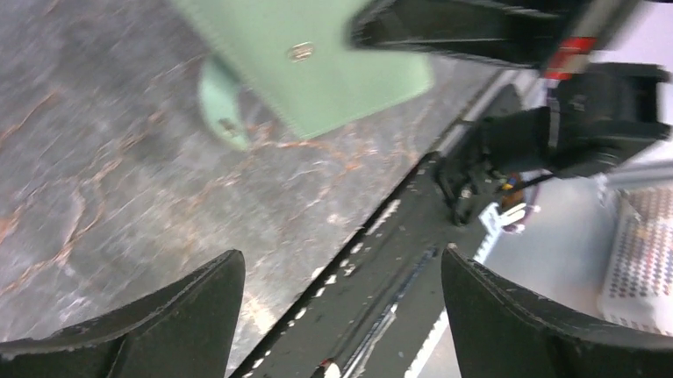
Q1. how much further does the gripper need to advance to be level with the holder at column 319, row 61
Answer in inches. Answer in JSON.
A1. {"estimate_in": 3.0}

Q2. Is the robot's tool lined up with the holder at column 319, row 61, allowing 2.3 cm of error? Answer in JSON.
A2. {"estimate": false}

